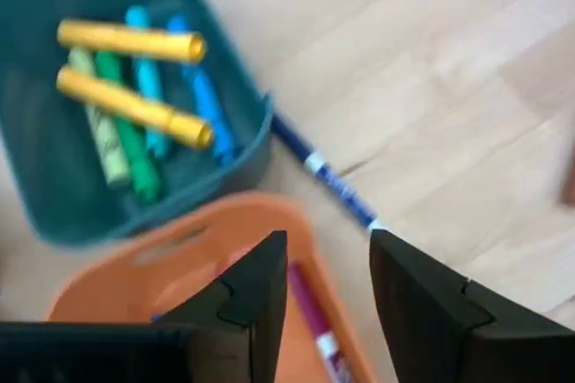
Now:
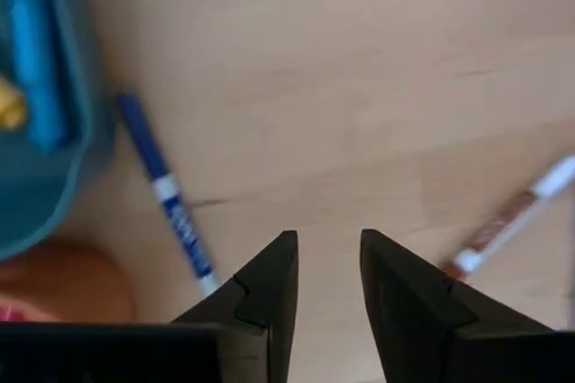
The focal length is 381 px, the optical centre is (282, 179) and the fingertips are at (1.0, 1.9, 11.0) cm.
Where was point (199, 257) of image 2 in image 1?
[362, 206]
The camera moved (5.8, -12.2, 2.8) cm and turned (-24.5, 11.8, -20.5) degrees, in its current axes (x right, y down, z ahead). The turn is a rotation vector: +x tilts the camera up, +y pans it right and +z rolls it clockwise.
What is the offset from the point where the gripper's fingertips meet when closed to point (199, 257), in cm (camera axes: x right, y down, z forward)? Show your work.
Same point in image 1: (362, 206)
Lens distortion: small
Without the rotation = (362, 206) rotated by (24.5, -11.8, 20.5) degrees = (300, 55)
Disparity in y = 55 - 257 = -202 px
Pixels from centre = 55 - 179 = -124 px
Depth = (focal length * move down - pixels from centre * move ahead) / disparity = (381 * (-12.2) - (-124) * 2.8) / (-202) = (-4648.2 - (-347.2)) / (-202) = -4301 / (-202) = 21.3 cm
Right of the camera = (x - centre x) * depth / focal length = (199 - 282) * 21.3 / 381 = -4.6 cm
Down from the camera = (y - centre y) * depth / focal length = (257 - 179) * 21.3 / 381 = 4.4 cm
From the fingertips = (right, down, depth) - fingertips = (-4.6, 4.4, 21.3) - (1.0, 1.9, 11.0) = (-5.6, 2.5, 10.3) cm
Between the fingers? no
